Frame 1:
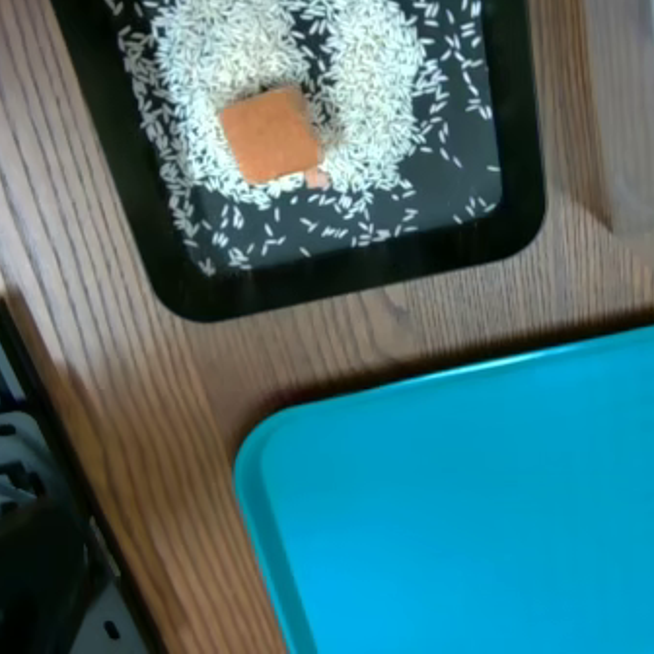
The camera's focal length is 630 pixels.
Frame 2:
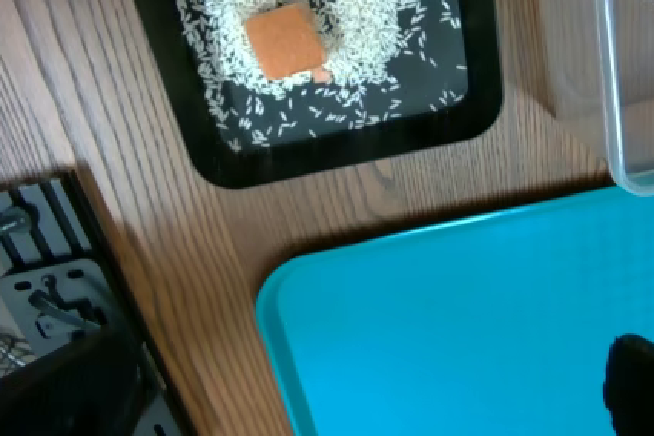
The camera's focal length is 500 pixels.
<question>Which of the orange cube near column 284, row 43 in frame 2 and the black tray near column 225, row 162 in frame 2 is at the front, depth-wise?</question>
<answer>The orange cube.</answer>
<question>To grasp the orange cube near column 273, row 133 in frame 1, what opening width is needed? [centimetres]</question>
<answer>Approximately 3.6 cm.</answer>
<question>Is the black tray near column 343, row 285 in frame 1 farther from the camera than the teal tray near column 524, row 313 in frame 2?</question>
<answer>No.</answer>
